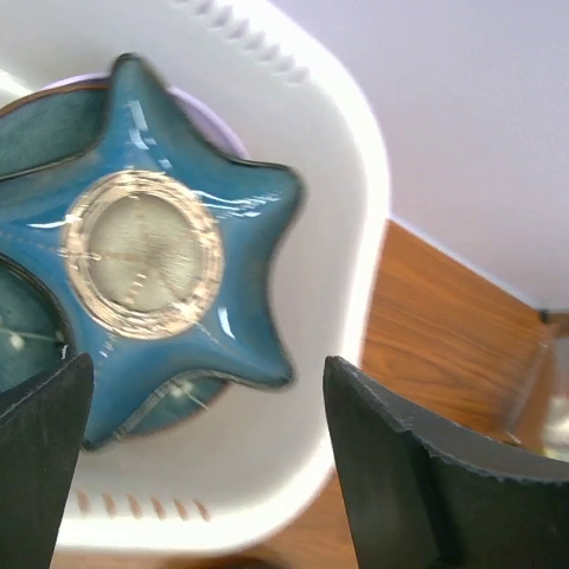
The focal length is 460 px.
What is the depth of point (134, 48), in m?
0.29
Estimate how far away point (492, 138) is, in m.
0.37
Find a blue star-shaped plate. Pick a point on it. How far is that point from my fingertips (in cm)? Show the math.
Where the fingertips would meet: pixel (207, 364), depth ≈ 14.8 cm
Blue star-shaped plate: pixel (91, 228), depth ≈ 26.7 cm
Forward = object depth − fingertip depth = 26.7 − 14.8 = 11.9 cm
Right of the fingertips ≈ -7.3 cm
Down from the fingertips ≈ -5.9 cm
Distance = √(forward² + right² + down²) = √(11.9² + (-7.3)² + (-5.9)²) = 15.2 cm
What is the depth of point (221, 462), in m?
0.28
